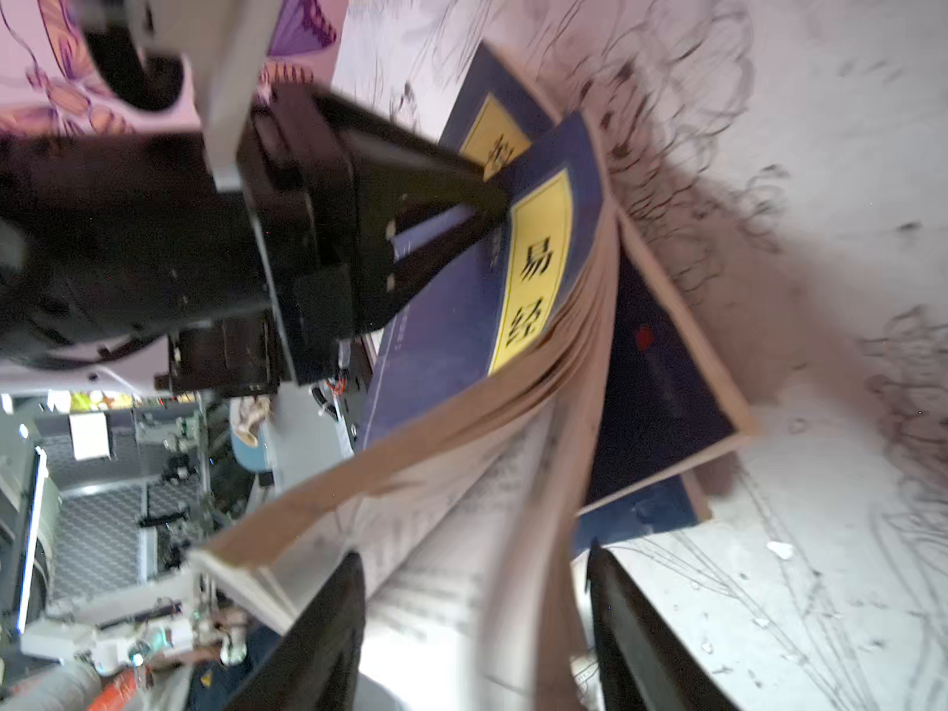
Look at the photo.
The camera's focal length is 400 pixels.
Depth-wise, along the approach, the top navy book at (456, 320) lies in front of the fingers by 12 cm.
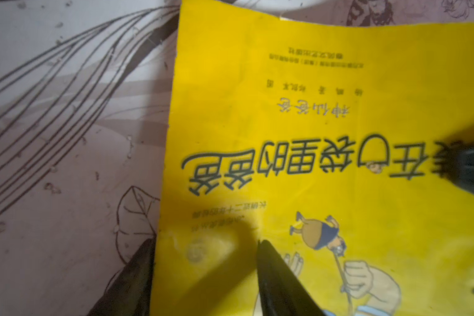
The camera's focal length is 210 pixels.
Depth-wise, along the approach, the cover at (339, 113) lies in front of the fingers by 3 cm.
